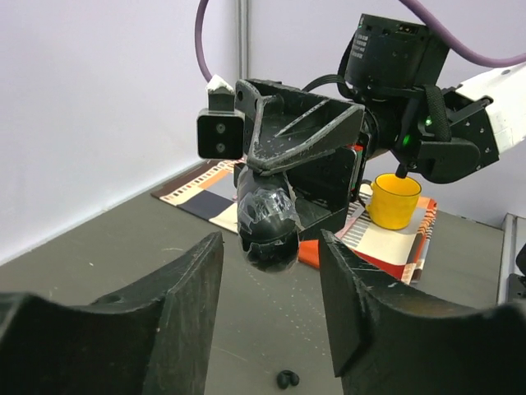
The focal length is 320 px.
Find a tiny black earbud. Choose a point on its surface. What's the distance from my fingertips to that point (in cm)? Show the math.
Where the fingertips would meet: at (269, 239), depth ≈ 14.9 cm
Tiny black earbud: at (288, 378), depth ≈ 39.1 cm
Forward = object depth - fingertip depth = 39.1 - 14.9 = 24.2 cm
Right of the fingertips ≈ 2.5 cm
Down from the fingertips ≈ 20.2 cm
Straight-line distance = √(forward² + right² + down²) = √(24.2² + 2.5² + 20.2²) = 31.6 cm
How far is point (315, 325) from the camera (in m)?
0.46
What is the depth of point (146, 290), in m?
0.08
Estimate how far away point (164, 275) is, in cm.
9.3
